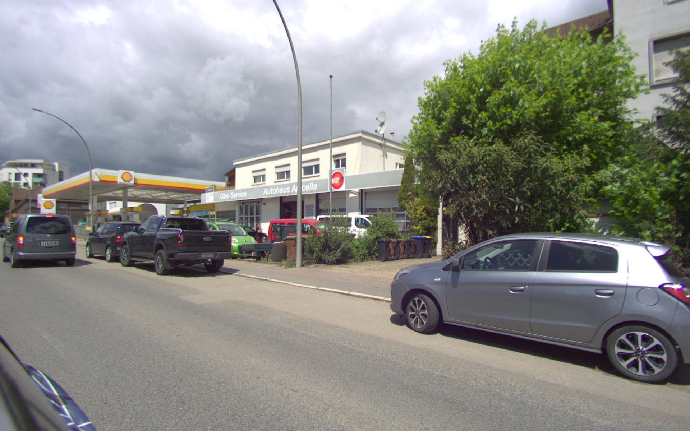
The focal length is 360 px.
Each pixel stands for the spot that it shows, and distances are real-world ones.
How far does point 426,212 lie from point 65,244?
1515 centimetres

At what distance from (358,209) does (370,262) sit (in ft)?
27.0

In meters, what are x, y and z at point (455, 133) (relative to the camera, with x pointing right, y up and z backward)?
(3.33, 2.25, -10.28)

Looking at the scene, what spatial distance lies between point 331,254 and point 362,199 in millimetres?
10440

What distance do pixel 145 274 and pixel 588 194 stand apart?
39.7ft

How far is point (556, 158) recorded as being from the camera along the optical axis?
755 centimetres

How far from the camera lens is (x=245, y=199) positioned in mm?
30618

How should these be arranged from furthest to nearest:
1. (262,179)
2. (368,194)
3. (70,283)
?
(262,179)
(368,194)
(70,283)

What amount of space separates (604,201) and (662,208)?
187 cm

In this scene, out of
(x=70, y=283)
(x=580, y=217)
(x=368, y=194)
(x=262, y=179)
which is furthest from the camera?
(x=262, y=179)

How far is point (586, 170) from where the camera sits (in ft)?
23.2

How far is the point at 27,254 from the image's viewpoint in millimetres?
11310

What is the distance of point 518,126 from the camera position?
8.56 metres

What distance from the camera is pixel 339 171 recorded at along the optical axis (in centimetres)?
2353

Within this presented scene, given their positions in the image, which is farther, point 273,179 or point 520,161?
point 273,179

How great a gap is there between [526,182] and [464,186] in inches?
54.2

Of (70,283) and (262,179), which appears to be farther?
(262,179)

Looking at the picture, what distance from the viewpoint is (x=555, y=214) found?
868 centimetres

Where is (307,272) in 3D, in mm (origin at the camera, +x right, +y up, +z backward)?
(-1056, -1855, -11797)

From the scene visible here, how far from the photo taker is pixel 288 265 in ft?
42.3

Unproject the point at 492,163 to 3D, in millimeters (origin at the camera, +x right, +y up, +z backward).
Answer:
(3424, 1110, -8040)

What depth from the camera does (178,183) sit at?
119ft

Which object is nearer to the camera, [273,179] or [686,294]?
[686,294]
